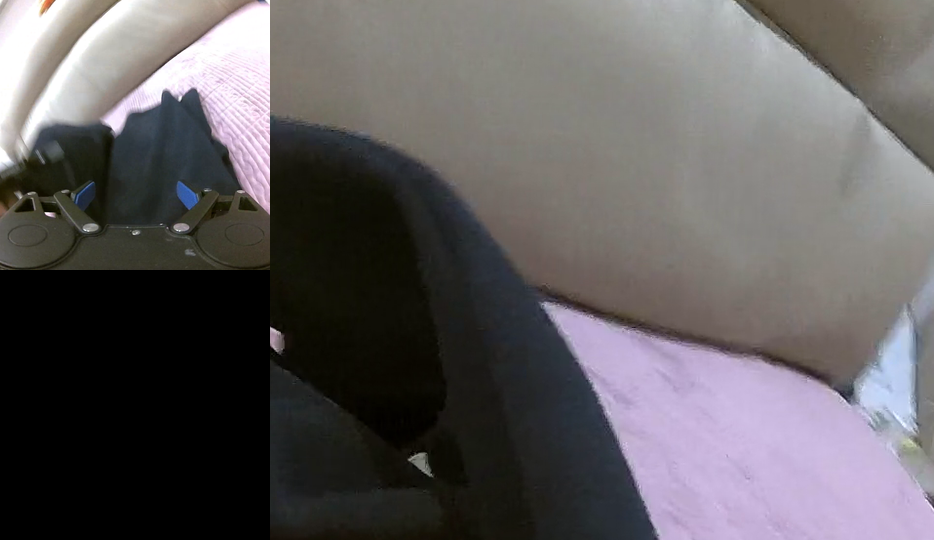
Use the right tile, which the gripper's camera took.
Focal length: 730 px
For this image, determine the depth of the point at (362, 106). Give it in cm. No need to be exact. Roughly 49 cm.
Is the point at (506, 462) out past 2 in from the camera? Yes.
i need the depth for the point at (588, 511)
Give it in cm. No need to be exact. That's 9 cm.
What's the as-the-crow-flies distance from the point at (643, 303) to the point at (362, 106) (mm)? It comes to 363 mm.
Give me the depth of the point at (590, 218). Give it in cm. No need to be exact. Estimated at 65 cm.
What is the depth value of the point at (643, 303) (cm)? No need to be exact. Approximately 74 cm.
